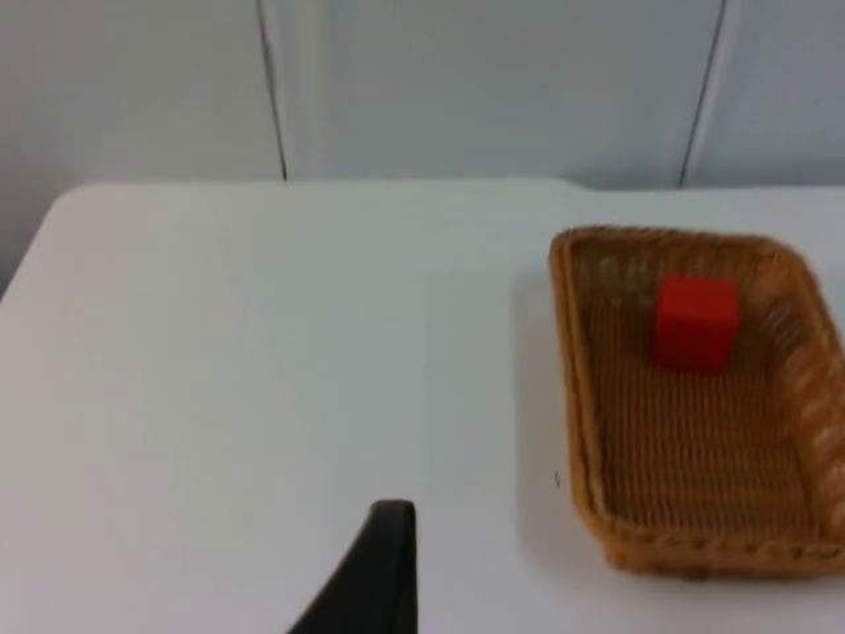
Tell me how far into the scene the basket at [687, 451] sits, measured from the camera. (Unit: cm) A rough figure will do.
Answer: About 54 cm.
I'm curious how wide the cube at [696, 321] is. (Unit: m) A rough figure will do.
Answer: About 0.05 m.
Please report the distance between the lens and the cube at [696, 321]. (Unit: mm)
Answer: About 559 mm.
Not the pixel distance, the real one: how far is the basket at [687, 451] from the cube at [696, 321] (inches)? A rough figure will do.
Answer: About 4 in.
